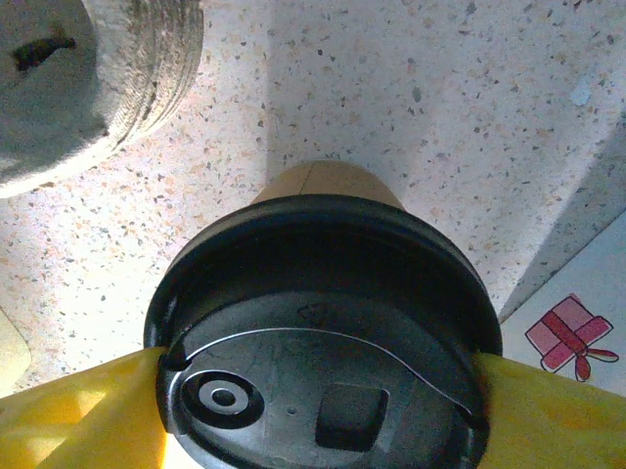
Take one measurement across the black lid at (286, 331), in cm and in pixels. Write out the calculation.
Physical size ≈ 8.3 cm
Edge pixels: (145, 331), (499, 331)
Apparent size = 499 − 145 = 354 px
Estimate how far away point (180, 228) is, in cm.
18.2
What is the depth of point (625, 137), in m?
0.154
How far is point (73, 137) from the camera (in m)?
0.084
